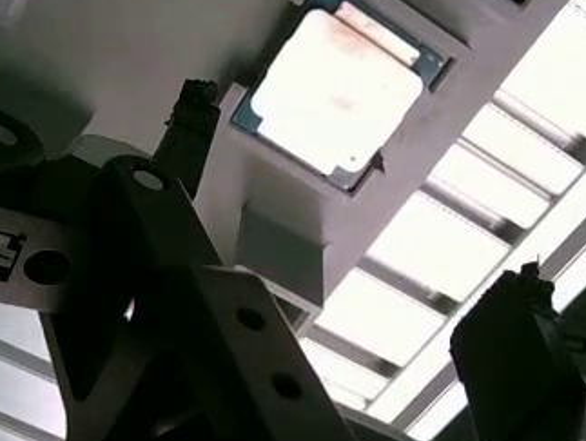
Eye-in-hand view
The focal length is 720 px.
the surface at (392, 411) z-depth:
31.7 cm
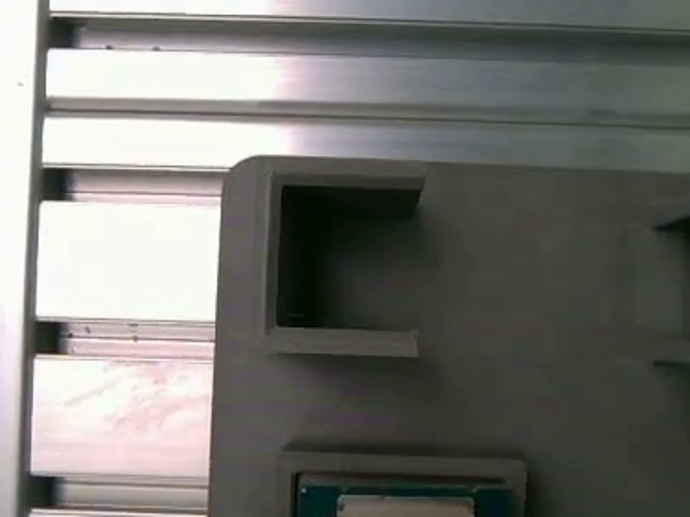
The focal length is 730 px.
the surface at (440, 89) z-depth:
19.3 cm
